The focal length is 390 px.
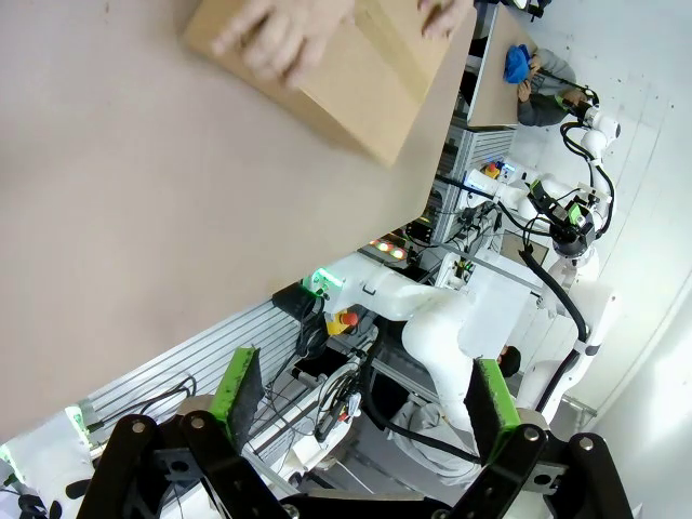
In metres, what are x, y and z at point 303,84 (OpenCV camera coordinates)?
(-0.044, -0.182, 0.366)

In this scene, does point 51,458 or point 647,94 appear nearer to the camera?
point 51,458

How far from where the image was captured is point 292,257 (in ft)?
2.14

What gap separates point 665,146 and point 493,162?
1.61 metres

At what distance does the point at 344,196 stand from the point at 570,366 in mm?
576

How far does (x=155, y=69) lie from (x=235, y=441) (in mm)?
353

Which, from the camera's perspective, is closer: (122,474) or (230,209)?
(122,474)

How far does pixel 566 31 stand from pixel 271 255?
3061 mm

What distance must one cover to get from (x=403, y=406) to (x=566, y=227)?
1.67m

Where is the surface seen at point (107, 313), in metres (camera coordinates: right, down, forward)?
(-0.269, 0.054, 0.383)

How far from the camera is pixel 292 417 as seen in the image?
3.377ft

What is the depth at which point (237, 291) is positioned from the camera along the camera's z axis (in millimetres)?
566

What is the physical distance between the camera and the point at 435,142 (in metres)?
0.93

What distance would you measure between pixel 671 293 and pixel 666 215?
68.0cm

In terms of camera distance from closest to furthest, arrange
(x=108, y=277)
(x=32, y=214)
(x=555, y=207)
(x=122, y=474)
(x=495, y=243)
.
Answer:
(x=122, y=474) < (x=32, y=214) < (x=108, y=277) < (x=555, y=207) < (x=495, y=243)

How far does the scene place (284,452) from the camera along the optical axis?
105.6 centimetres

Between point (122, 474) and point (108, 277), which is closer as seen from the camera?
point (122, 474)

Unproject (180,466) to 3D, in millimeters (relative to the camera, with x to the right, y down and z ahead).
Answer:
(-47, 56, 93)

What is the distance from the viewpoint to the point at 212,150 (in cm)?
42.1

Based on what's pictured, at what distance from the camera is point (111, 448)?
0.08 m

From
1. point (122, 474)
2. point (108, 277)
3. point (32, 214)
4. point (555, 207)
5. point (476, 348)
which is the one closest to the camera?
point (122, 474)

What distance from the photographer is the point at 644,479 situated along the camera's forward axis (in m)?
1.82

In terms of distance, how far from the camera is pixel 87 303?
356 millimetres
